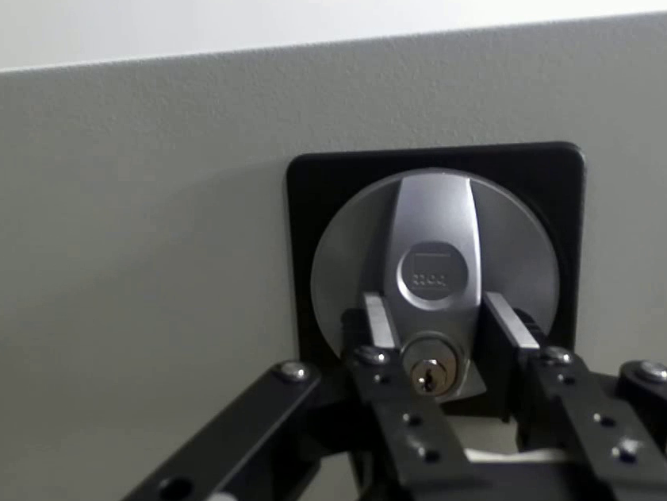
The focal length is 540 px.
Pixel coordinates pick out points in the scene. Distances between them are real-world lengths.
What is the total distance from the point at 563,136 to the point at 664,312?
72mm

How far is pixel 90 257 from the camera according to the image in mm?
208

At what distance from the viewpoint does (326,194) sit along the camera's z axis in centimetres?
19.0

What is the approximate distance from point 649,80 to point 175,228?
170 mm

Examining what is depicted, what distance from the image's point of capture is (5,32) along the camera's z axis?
1.954 ft

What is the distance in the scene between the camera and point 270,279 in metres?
0.202

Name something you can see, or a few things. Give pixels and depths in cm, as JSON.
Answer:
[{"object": "silver handle", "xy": [436, 216], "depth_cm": 17.1}, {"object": "black square plate", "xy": [319, 184], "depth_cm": 19.0}]

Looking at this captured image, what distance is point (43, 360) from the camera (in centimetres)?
21.7

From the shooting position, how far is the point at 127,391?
0.215 m

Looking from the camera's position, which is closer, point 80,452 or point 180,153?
point 180,153

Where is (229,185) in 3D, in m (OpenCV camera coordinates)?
(-0.038, -0.024, 0.198)

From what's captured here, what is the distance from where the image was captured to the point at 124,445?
0.219m

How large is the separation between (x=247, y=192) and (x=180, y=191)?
0.025 meters

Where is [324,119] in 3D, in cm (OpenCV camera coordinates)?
(-0.3, -4.6, 19.0)

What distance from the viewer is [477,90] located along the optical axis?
0.184 meters

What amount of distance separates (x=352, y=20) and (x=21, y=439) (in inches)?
17.19

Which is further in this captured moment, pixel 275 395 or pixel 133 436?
pixel 133 436

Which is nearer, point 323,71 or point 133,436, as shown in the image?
point 323,71
